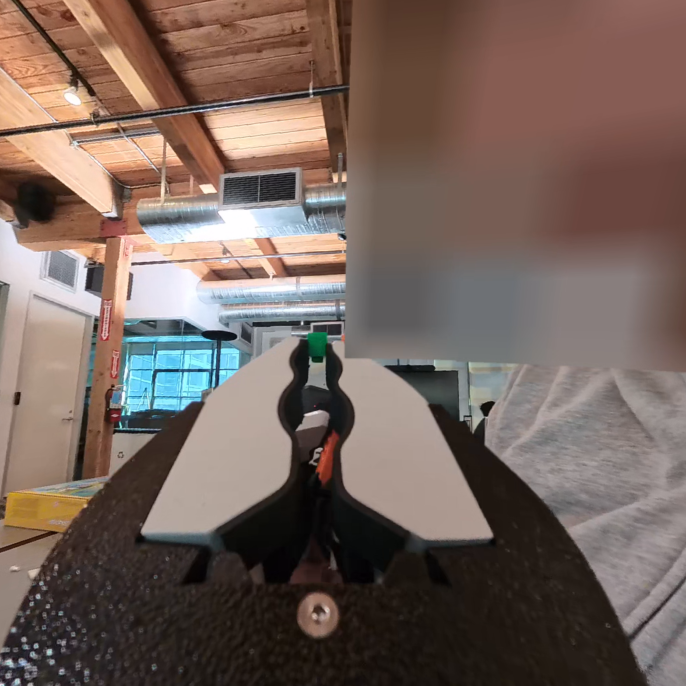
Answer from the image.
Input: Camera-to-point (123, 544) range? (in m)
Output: About 0.06m
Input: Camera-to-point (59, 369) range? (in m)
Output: About 4.32m
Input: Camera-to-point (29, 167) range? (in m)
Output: About 3.50m
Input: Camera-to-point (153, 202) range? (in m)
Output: About 3.05m
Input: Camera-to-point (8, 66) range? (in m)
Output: About 2.55m
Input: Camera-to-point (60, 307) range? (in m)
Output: About 4.40m
